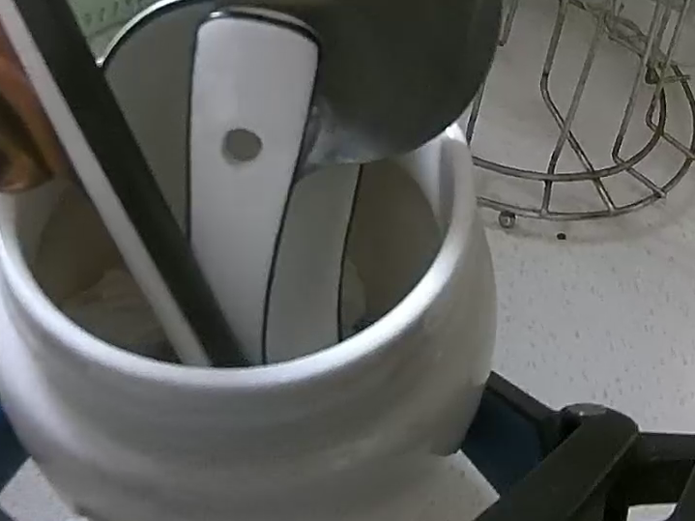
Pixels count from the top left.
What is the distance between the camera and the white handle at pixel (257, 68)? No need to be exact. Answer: Looks like 9 cm.
